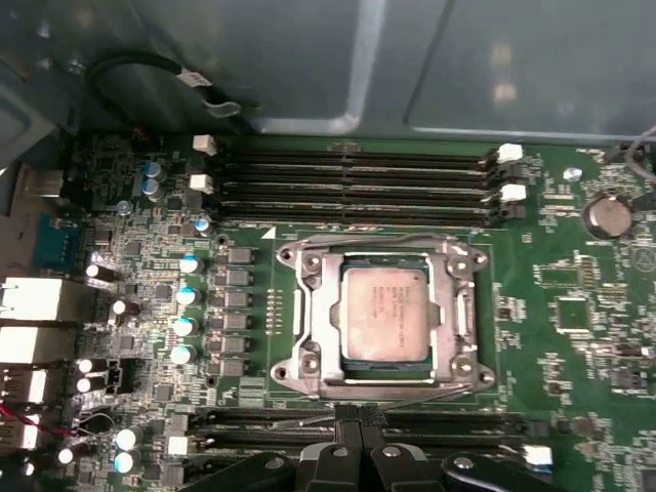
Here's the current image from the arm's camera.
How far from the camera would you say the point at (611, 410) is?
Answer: about 18.5 cm
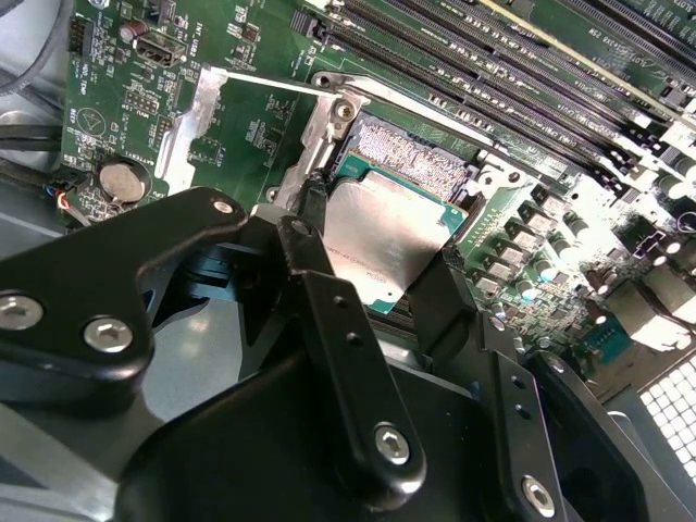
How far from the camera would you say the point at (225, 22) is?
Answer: about 16.1 cm
